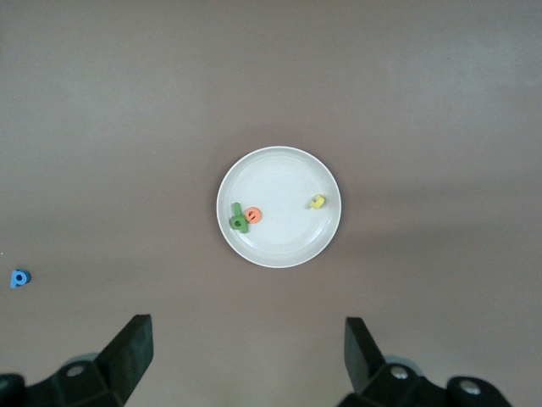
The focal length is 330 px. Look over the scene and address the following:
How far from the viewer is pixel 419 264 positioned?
57.1 centimetres

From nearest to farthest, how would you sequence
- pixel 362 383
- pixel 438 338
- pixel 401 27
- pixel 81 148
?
pixel 362 383, pixel 401 27, pixel 81 148, pixel 438 338

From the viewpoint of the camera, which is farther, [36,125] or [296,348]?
[296,348]

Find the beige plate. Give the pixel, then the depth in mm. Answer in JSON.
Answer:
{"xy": [279, 245], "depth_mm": 554}

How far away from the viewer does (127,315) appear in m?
0.586

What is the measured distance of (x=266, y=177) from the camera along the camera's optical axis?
0.530m

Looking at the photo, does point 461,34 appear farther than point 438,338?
No

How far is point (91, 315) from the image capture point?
586 mm

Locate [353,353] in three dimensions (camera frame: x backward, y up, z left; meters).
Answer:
(-0.131, -0.060, -0.032)

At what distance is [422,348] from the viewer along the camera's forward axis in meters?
0.608

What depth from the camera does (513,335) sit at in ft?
1.982

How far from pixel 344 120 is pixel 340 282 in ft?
0.907

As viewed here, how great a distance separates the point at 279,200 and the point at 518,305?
18.89 inches

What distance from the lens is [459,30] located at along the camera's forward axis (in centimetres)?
49.1

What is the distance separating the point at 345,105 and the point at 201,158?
243 mm

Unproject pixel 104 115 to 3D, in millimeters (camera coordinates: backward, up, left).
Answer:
(-510, 140, 264)

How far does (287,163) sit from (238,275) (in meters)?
0.212

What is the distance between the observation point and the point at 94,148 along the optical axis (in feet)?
1.709
